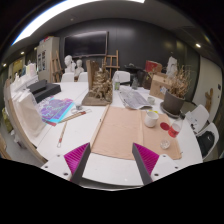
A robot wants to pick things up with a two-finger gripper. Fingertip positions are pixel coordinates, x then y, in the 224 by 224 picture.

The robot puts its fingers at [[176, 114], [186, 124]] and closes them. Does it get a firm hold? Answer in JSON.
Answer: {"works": true}

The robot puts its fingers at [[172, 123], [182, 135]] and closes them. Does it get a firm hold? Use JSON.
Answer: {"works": false, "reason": "misses"}

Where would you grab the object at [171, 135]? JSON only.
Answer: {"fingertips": [[178, 114], [183, 124]]}

